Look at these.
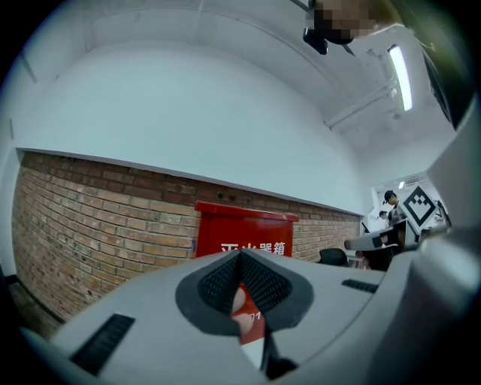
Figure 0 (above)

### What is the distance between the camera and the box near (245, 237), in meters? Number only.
0.301

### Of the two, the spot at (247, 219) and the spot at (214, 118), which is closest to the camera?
spot at (247, 219)

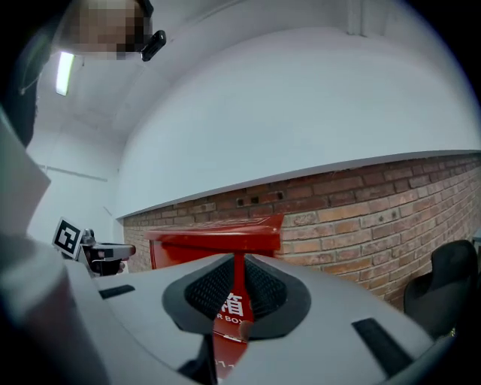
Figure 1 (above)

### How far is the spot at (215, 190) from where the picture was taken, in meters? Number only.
0.477

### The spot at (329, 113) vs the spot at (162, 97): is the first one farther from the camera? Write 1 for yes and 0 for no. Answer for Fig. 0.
1

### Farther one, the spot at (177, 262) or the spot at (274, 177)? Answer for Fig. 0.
spot at (274, 177)

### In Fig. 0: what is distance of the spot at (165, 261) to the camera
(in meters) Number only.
0.487

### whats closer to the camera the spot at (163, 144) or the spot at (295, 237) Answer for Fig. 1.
spot at (295, 237)

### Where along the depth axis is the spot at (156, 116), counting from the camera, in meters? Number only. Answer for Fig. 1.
0.977

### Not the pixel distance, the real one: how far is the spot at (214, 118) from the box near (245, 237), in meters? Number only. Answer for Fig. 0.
0.674

